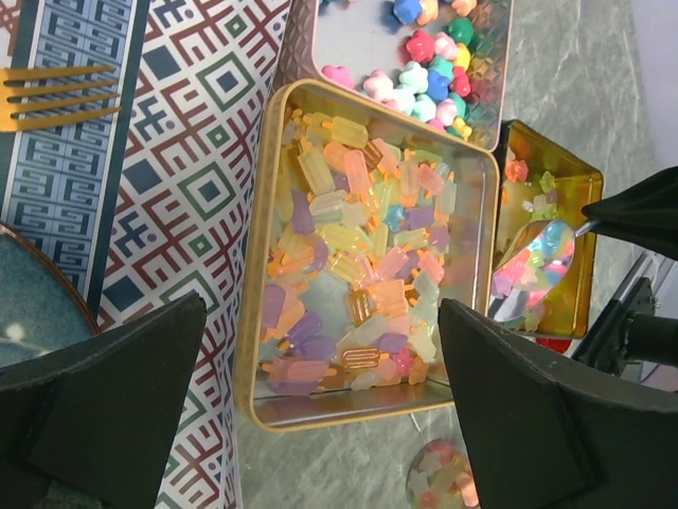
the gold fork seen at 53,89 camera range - 19 cm
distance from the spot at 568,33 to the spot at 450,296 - 36 cm
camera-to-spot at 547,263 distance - 35 cm
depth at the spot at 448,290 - 34 cm
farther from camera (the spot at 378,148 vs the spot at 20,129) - The spot at 378,148
